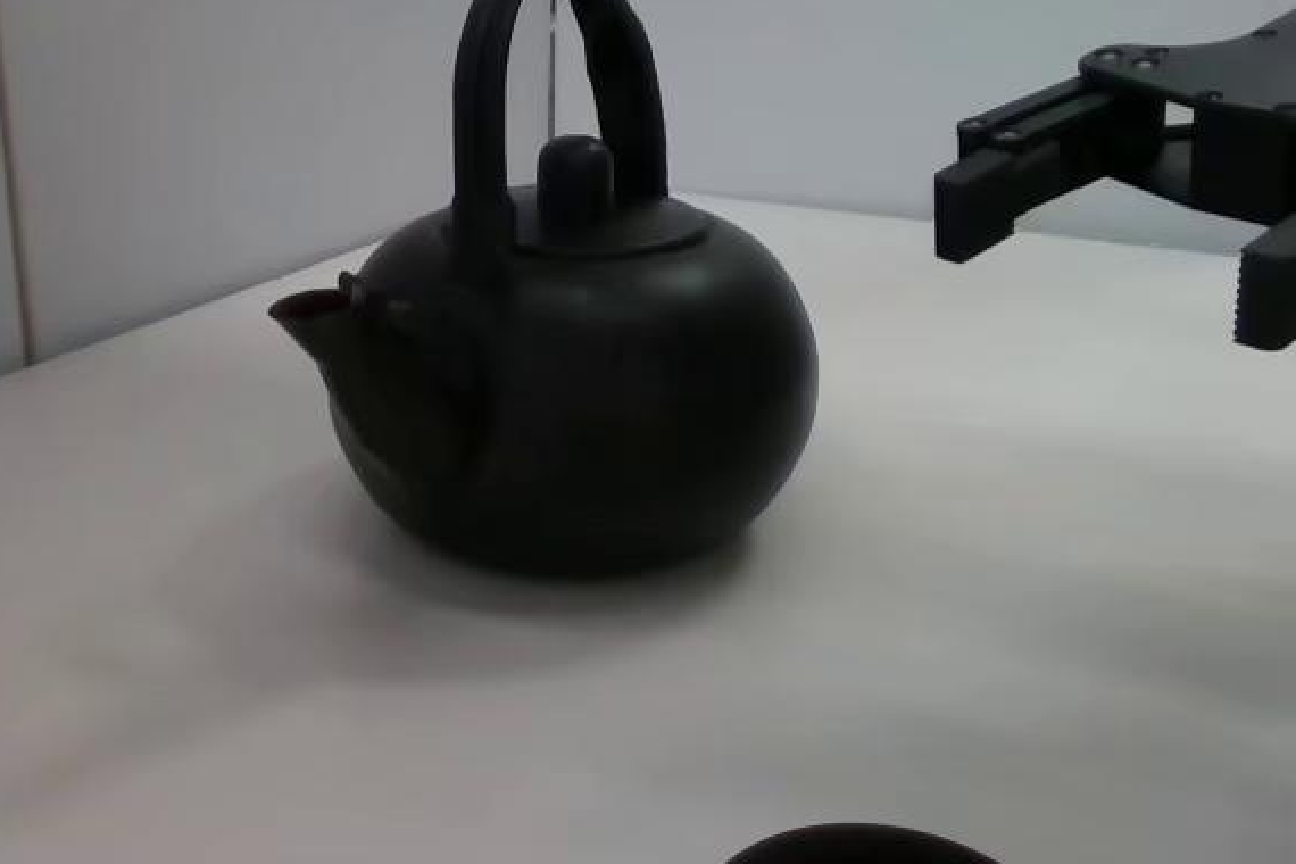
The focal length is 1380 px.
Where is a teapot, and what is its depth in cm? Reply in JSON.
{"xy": [569, 399], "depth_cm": 32.8}
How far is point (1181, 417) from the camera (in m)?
0.483
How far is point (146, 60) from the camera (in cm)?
55.5
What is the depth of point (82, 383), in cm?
50.5
